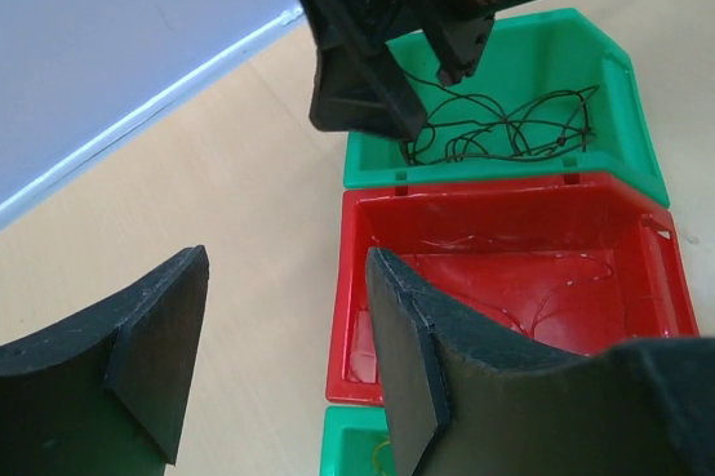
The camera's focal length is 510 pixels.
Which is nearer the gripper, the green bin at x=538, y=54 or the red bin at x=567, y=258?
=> the red bin
